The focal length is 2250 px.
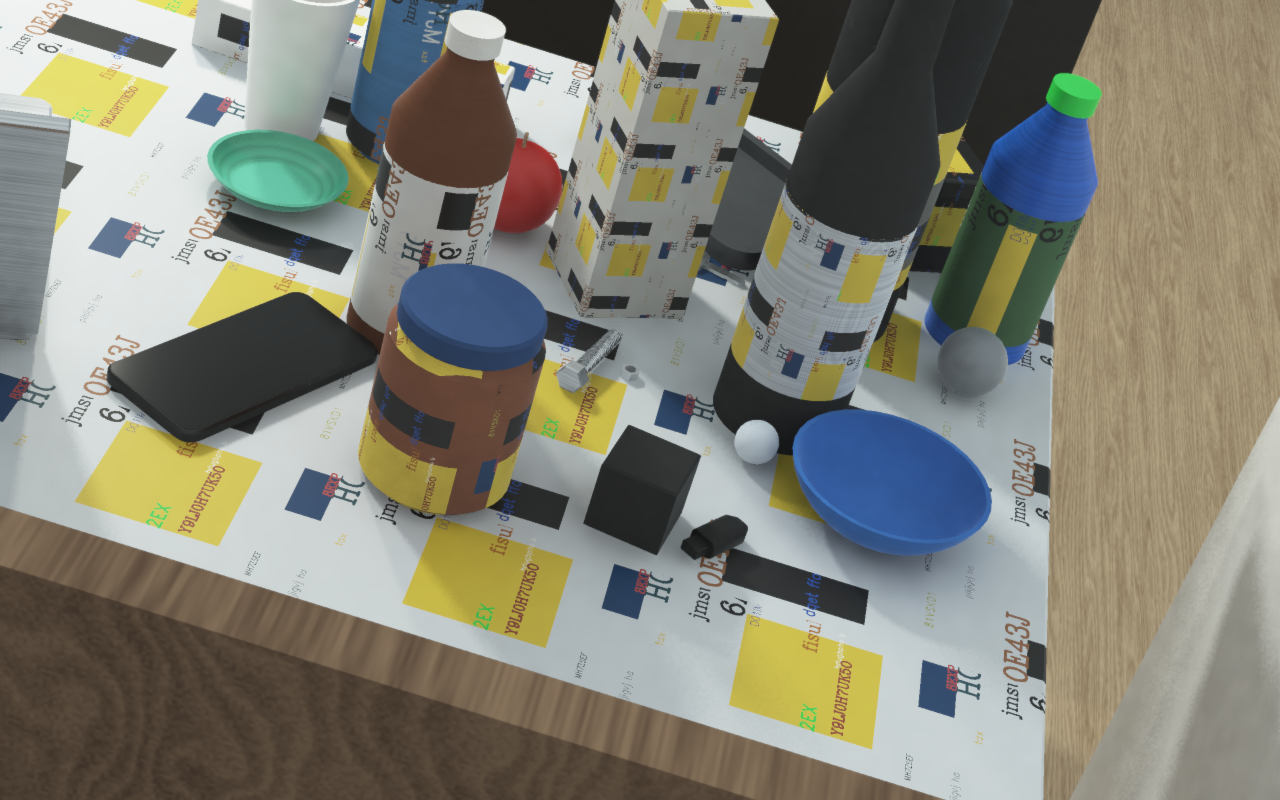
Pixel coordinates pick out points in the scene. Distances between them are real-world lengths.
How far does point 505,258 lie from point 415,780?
33.25 inches

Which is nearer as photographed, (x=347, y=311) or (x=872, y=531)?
(x=872, y=531)

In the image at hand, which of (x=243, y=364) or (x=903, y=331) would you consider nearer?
(x=243, y=364)

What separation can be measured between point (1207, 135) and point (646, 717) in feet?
9.685

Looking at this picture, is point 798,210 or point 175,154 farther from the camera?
point 175,154

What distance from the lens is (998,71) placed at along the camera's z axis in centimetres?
182.2

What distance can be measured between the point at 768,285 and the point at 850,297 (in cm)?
4.8

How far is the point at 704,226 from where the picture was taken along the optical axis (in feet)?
4.374

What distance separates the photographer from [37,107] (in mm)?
1358

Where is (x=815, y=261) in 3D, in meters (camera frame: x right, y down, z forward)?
(0.095, -0.075, 1.215)

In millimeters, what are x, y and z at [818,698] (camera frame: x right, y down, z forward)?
(89, 149, 1127)

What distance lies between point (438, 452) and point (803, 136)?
26.3cm

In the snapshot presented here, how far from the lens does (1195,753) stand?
161.3 cm

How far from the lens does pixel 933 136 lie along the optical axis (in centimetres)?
119.3

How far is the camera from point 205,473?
114.6 cm

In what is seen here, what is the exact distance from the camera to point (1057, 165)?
1346mm

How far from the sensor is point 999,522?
50.70 inches

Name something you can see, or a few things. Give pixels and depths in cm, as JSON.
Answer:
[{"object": "bowl", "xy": [889, 482], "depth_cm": 128.3}]
